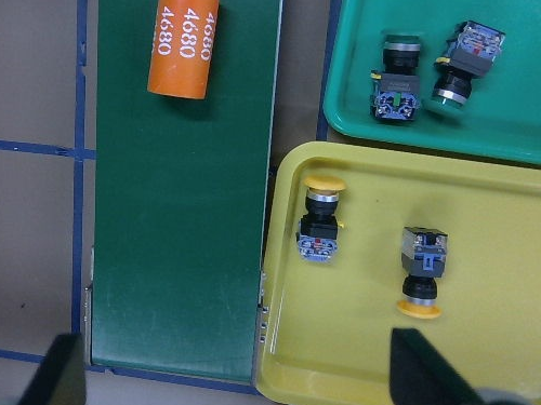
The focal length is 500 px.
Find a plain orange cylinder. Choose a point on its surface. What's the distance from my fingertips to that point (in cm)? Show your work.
Where the fingertips would meet: at (234, 346), depth ~ 16.0 cm
Plain orange cylinder: at (186, 10), depth ~ 37.1 cm
Forward = object depth - fingertip depth = 37.1 - 16.0 = 21.1 cm
Right of the fingertips ~ -2.2 cm
Down from the fingertips ~ -17.1 cm
Distance = sqrt(forward**2 + right**2 + down**2) = sqrt(21.1**2 + (-2.2)**2 + (-17.1)**2) = 27.2 cm
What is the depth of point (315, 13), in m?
0.460
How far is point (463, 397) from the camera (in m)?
0.110
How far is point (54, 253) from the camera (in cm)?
53.4
